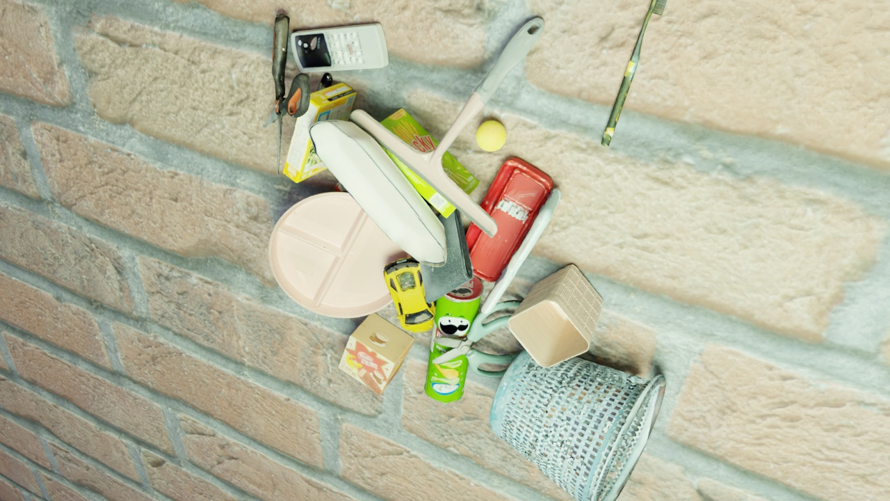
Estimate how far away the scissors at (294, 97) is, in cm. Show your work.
Edges: (284, 13), (279, 172)
Actual span across the line of sight ≈ 22.7 cm
Span in pixels = √((284 − 279)² + (172 − 13)²) = 159 px
Focal length ≈ 640 px
Distance = focal length × actual span / span in pixels = 640 × 22.7 / 159 = 91.4 cm
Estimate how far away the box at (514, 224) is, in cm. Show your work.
Edges: (534, 165), (473, 274)
Actual span across the line of sight ≈ 17.1 cm
Span in pixels = √((534 − 473)² + (274 − 165)²) = 125 px
Distance = focal length × actual span / span in pixels = 640 × 17.1 / 125 = 87.6 cm
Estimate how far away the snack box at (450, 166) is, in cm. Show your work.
Edges: (387, 116), (467, 194)
Actual span across the line of sight ≈ 15.4 cm
Span in pixels = √((467 − 387)² + (194 − 116)²) = 112 px
Distance = focal length × actual span / span in pixels = 640 × 15.4 / 112 = 88.0 cm
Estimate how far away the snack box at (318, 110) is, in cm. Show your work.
Edges: (338, 82), (295, 182)
Actual span across the line of sight ≈ 16.0 cm
Span in pixels = √((338 − 295)² + (182 − 82)²) = 109 px
Distance = focal length × actual span / span in pixels = 640 × 16.0 / 109 = 93.9 cm
